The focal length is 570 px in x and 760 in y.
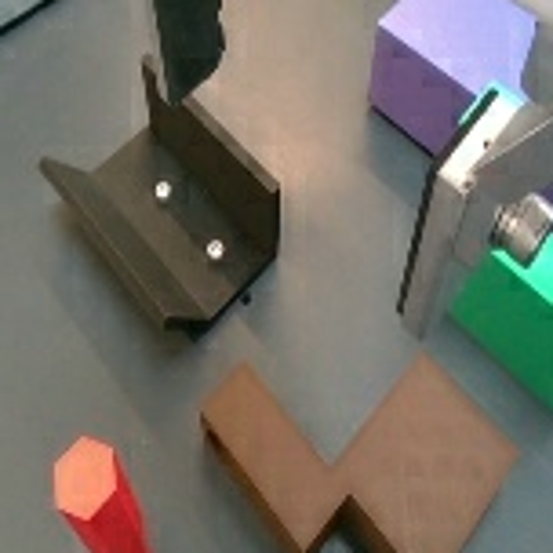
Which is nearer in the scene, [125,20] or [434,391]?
[434,391]

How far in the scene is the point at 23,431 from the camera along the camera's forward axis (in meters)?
0.30

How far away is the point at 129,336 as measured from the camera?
0.33 m

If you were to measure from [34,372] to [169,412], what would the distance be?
8.0 cm

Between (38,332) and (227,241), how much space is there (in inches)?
4.65

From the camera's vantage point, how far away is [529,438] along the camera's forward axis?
0.993 ft

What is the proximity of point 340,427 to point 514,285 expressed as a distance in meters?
0.10

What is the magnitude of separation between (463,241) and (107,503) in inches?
5.33

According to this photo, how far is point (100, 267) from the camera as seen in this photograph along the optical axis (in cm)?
34.8

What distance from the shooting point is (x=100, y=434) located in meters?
0.30

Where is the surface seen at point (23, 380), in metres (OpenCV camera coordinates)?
(-0.142, 0.044, 0.313)

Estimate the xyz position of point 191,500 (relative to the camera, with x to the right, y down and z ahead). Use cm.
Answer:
(-4.3, 8.5, 28.6)

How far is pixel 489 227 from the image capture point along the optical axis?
0.353 feet

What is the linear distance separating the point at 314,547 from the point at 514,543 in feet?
0.34

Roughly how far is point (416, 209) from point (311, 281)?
0.08 meters

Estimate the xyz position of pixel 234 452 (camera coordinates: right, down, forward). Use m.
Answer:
(-0.020, 0.063, 0.266)

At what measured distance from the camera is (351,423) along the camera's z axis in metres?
0.30

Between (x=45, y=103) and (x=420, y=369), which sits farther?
(x=45, y=103)

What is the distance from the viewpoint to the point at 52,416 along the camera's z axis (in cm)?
30.4

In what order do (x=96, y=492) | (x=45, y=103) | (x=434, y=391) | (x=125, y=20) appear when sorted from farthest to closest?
(x=125, y=20) > (x=45, y=103) > (x=434, y=391) > (x=96, y=492)

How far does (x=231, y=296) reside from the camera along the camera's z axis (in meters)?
0.33

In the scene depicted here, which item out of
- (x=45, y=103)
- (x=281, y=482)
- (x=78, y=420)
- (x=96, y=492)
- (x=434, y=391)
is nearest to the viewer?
(x=96, y=492)

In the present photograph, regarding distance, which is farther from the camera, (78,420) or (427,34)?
(427,34)
